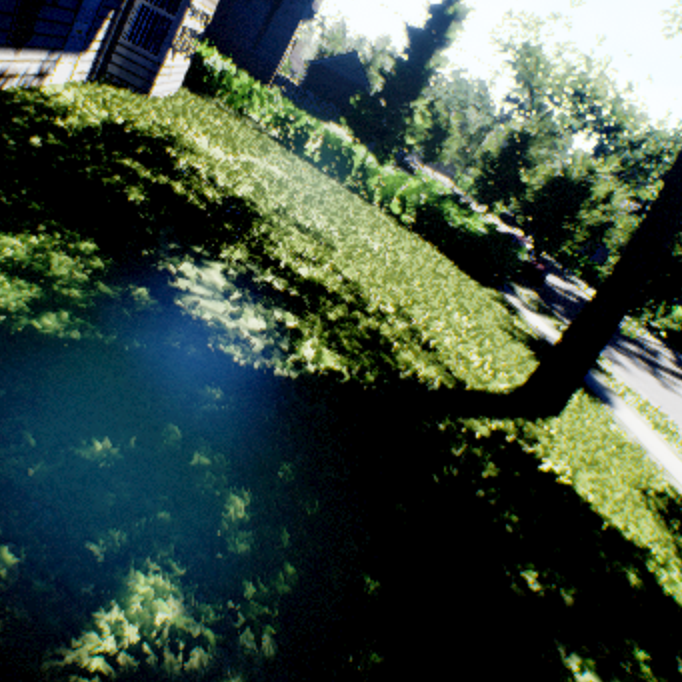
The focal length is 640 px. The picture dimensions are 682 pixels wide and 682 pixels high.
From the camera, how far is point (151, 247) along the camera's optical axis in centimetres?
694

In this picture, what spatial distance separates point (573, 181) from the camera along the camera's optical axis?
88.3 ft

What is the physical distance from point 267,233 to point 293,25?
18533mm

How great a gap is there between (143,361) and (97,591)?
2.06m

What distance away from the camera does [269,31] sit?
2501 centimetres

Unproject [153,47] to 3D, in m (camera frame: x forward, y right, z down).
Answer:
(13.76, -4.40, -6.87)

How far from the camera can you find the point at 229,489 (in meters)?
4.21

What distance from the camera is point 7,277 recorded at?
460cm

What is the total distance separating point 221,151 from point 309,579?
12402mm

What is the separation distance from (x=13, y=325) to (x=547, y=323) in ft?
73.1

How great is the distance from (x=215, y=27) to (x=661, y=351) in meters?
27.0

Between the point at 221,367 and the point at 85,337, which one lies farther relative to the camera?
the point at 221,367

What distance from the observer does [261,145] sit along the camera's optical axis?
61.2 feet

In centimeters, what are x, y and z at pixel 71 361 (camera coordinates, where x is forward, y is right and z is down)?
(429, -187, 13)

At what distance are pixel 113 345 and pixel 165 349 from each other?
1.90 ft

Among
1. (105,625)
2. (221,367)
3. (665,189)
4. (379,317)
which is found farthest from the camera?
(665,189)

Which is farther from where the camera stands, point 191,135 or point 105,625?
point 191,135

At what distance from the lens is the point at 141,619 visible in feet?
10.1

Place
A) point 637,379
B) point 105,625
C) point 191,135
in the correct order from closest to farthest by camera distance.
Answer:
1. point 105,625
2. point 191,135
3. point 637,379

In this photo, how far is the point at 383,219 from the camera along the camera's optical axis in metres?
22.1

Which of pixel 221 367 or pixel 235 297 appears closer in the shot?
pixel 221 367

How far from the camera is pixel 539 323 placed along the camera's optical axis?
23465 millimetres

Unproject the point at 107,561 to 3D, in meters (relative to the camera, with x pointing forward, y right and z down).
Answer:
(3.20, -1.16, 1.06)
